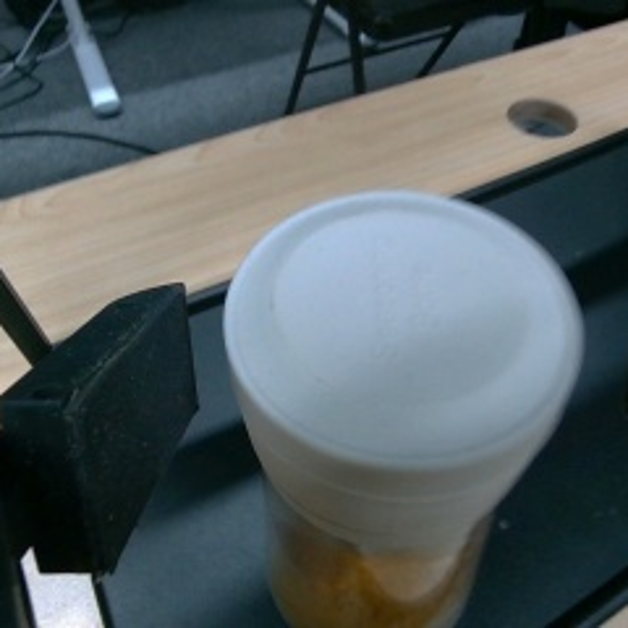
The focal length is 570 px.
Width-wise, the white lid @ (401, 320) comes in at 5.1 centimeters.
